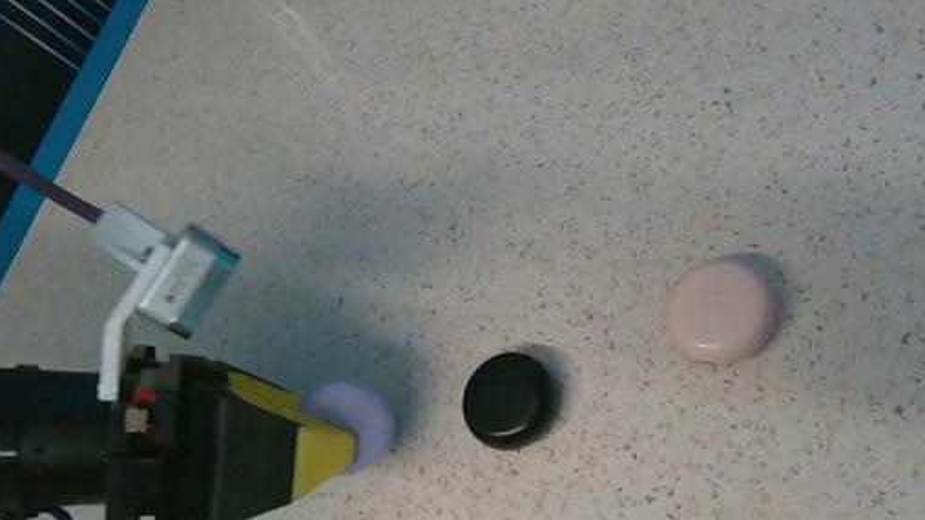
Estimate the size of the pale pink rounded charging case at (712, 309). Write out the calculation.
Physical size ≈ 5.0 cm
Edge pixels: (668, 309), (781, 309)
Size in pixels = 781 - 668 = 113 px
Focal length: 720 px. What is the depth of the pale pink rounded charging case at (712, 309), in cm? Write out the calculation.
Distance = focal length * physical size / size in pixels = 720 * 5.0 / 113 = 31.9 cm
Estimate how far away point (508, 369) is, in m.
0.353
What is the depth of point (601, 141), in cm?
40.2
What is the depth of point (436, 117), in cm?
46.4
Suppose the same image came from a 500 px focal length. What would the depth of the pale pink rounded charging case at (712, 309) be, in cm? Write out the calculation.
Distance = focal length * physical size / size in pixels = 500 * 5.0 / 113 = 22.1 cm
